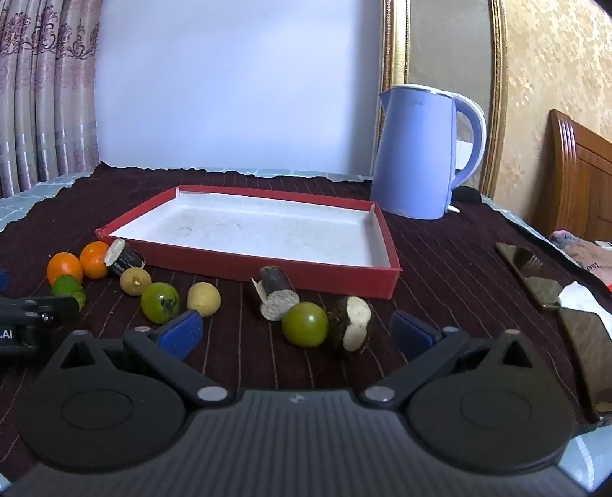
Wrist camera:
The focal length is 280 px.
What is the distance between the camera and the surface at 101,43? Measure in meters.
0.843m
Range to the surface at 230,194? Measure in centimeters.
43.2cm
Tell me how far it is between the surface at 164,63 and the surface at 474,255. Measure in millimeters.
1182mm
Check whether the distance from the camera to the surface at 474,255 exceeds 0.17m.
Yes
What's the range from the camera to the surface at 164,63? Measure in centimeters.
87.5cm
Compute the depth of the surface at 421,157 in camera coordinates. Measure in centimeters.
43.9cm
